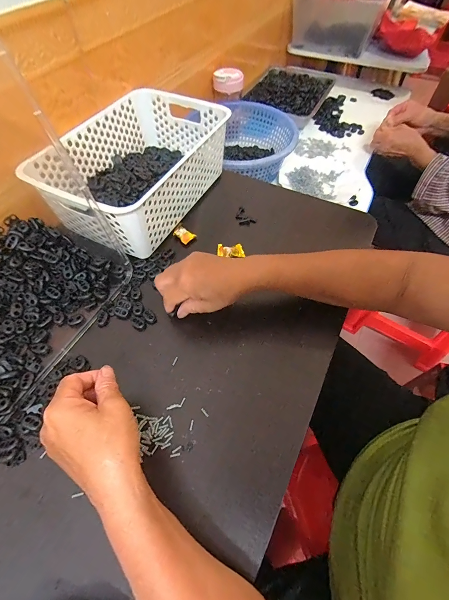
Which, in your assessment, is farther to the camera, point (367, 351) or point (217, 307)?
point (367, 351)

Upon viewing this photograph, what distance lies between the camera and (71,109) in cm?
46.1

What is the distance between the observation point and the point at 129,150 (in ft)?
1.904

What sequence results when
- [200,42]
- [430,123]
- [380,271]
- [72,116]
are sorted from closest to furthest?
[380,271], [72,116], [430,123], [200,42]

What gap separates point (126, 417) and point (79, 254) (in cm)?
27.1

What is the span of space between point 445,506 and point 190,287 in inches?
11.26

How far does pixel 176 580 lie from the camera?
0.675 ft

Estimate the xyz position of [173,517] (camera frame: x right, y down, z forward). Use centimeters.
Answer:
(-4.3, 18.2, 24.3)

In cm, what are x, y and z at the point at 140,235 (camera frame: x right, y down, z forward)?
(-12.0, -9.2, 41.6)

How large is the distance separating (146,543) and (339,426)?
0.389m

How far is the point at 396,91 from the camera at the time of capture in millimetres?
954

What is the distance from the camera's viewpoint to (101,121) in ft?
1.651

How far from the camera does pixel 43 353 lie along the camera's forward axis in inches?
14.47

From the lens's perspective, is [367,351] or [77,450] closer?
[77,450]

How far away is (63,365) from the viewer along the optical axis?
366mm

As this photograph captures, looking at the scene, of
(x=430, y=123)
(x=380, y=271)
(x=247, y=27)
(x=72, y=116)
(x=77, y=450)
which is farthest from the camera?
(x=247, y=27)

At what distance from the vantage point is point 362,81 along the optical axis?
109.2 centimetres

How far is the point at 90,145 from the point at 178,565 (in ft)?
1.889

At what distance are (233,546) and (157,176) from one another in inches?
20.36

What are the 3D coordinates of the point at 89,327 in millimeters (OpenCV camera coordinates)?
(-184, 37, 398)

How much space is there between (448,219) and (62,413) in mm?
864

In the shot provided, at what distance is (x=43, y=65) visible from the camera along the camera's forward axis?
402mm

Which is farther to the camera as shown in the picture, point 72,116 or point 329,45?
point 329,45
